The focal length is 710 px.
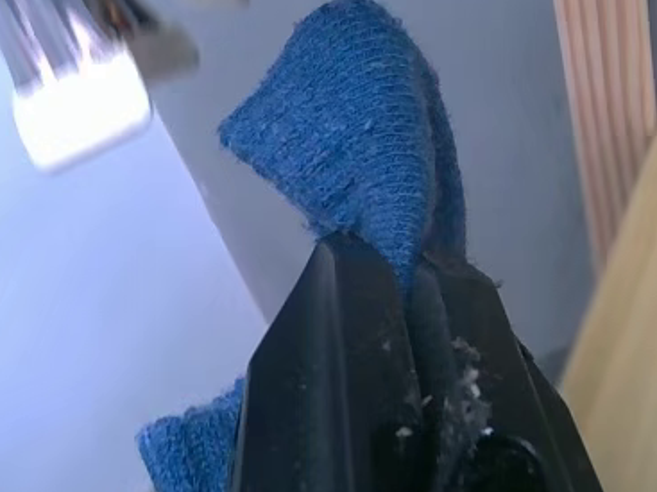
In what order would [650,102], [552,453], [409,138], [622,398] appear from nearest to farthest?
[552,453] → [409,138] → [622,398] → [650,102]

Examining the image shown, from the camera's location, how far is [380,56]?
0.342 ft

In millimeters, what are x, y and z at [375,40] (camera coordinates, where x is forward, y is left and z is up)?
(106, -7, 31)

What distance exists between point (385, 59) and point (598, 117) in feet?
1.577

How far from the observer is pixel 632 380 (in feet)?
1.017

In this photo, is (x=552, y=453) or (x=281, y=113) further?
(x=281, y=113)

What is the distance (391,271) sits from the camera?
0.081 meters

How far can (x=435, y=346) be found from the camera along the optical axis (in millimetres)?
70

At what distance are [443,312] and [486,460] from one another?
0.64 inches

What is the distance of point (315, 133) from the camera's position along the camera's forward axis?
0.341ft

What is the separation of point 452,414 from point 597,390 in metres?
0.279

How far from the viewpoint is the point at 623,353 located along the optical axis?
1.058ft

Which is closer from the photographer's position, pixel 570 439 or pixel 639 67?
pixel 570 439

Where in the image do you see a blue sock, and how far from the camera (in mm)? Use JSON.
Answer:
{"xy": [348, 135], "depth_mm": 101}

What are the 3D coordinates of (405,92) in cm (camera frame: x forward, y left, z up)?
(10.1, -1.1, 2.2)

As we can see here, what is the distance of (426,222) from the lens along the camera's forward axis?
0.308 ft

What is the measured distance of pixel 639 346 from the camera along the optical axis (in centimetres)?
32.1

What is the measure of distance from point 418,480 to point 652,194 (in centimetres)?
37.1
